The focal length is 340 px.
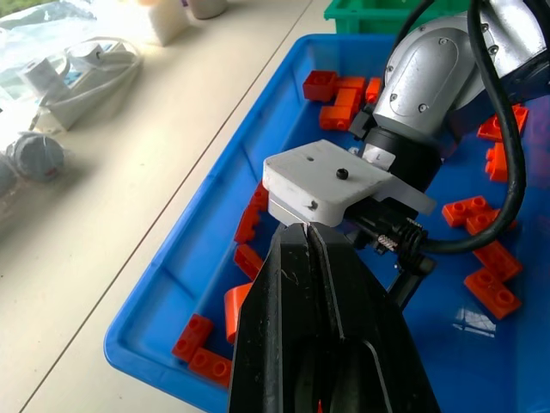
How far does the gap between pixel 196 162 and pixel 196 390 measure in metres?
0.233

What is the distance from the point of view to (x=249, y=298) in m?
0.069

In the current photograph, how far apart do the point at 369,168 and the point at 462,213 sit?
119mm

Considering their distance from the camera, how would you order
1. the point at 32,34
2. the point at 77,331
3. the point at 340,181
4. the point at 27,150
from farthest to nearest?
the point at 32,34 → the point at 27,150 → the point at 77,331 → the point at 340,181

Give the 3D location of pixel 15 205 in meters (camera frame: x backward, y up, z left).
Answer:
(-0.344, 0.005, 0.262)

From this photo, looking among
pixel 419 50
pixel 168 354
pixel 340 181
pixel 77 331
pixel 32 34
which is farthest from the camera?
pixel 32 34

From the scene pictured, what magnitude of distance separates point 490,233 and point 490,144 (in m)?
0.181

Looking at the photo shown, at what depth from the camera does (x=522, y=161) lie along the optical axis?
0.440 ft

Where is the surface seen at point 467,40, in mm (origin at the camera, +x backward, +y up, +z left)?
(-158, 81, -92)

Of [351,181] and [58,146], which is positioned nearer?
[351,181]

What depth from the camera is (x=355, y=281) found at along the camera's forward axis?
0.216ft

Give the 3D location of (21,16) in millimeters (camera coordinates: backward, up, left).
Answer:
(-399, 230, 298)

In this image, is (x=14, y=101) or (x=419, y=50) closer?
(x=419, y=50)

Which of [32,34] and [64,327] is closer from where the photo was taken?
[64,327]

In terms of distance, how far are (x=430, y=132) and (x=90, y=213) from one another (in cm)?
30.1

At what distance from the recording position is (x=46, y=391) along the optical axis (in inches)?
8.91

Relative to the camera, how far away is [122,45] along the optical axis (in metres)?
0.480

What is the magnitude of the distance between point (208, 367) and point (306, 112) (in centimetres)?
25.9

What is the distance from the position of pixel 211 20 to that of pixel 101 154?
0.318 metres

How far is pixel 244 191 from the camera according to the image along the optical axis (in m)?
0.278

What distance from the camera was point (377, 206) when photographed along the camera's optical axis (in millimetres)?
147

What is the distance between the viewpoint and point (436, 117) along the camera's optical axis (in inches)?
6.66

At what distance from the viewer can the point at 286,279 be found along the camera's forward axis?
66mm
